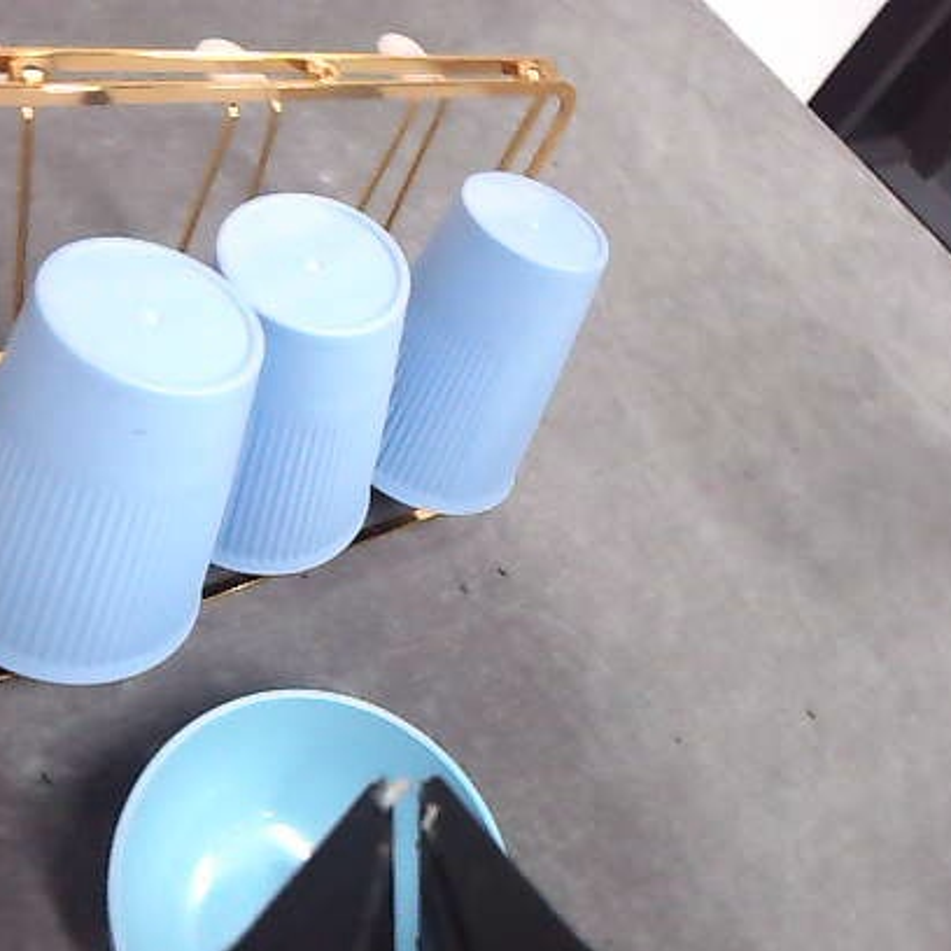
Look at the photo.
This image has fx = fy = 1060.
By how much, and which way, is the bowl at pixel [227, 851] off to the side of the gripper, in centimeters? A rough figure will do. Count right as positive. -6
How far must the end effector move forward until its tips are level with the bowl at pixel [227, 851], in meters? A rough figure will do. 0.18
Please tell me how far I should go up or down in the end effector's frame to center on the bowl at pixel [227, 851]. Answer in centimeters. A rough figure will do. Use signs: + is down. 13
